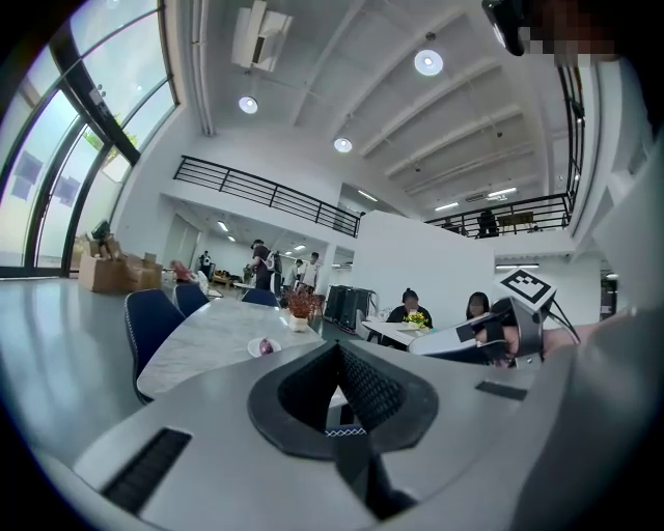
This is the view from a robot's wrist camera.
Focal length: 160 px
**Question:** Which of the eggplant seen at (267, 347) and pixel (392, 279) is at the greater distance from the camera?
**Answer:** Pixel (392, 279), it's more distant.

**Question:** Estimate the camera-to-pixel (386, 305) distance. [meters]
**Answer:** Close to 3.61 metres.

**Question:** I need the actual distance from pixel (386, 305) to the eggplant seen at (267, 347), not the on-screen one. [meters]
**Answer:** Straight line: 3.53 metres.

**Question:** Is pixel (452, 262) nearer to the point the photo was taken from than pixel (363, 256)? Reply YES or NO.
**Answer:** YES

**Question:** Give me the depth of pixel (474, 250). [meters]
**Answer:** Looks like 2.19 metres.

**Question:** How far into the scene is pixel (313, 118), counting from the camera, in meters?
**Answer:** That's 4.33 metres.

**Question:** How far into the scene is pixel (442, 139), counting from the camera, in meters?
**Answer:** It's roughly 3.97 metres from the lens.

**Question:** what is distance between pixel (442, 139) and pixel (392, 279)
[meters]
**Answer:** Just about 5.30 metres.

